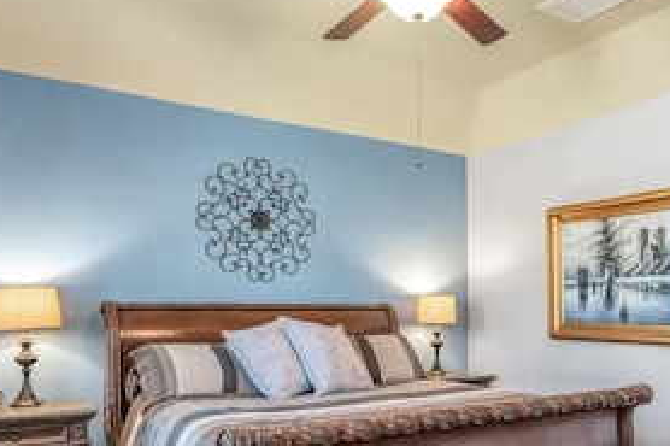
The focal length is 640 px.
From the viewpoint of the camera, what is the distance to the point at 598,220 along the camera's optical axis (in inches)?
169

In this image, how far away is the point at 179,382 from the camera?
3655 mm

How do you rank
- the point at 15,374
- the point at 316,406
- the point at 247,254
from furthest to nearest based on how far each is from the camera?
the point at 247,254, the point at 15,374, the point at 316,406

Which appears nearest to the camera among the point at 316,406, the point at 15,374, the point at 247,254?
the point at 316,406

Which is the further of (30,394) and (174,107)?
(174,107)

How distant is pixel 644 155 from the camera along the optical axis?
401cm

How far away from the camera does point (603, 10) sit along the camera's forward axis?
378 cm

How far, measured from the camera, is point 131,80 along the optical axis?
14.6 feet

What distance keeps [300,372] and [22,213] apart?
74.2 inches

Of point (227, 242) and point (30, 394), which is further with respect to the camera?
point (227, 242)

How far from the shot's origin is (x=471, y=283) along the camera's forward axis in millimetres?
5522

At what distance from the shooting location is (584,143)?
448 cm

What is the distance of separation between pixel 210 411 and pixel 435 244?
9.37ft

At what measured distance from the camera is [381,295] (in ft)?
16.9

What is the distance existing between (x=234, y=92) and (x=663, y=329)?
3275mm

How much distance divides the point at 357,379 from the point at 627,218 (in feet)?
6.89

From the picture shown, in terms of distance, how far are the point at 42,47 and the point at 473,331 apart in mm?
3732

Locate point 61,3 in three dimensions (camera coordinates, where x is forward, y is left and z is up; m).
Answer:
(3.91, 1.44, 1.15)

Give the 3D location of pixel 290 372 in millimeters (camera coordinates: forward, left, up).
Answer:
(3718, 240, -892)

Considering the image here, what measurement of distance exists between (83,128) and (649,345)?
387 centimetres

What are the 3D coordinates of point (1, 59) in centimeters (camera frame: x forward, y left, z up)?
(412, 186, 89)

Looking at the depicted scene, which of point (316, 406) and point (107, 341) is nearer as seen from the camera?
point (316, 406)

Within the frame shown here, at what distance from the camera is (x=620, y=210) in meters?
4.12
